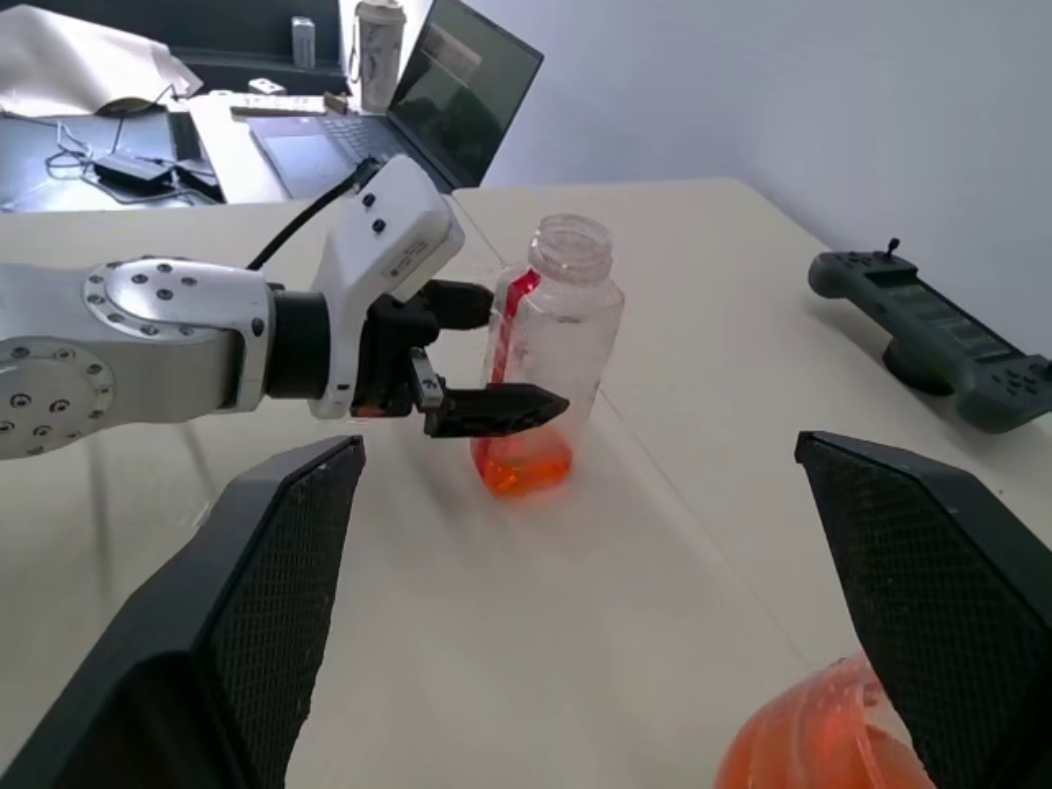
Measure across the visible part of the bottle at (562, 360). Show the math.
Physical span ≈ 5.9 cm
Edges: (489, 344), (602, 370)
Span in pixels = sqrt((602 - 489)^2 + (370 - 344)^2) = 116 px
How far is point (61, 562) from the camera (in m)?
0.297
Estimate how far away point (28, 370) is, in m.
0.211
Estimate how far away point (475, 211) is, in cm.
62.8
